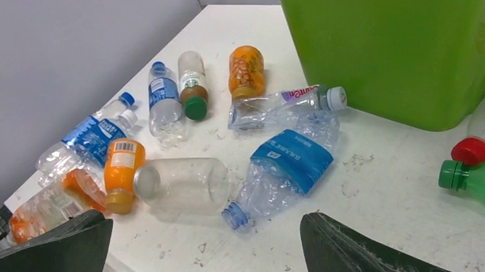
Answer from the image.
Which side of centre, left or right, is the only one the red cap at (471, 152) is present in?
Right.

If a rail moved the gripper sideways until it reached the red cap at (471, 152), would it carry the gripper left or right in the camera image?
Right.

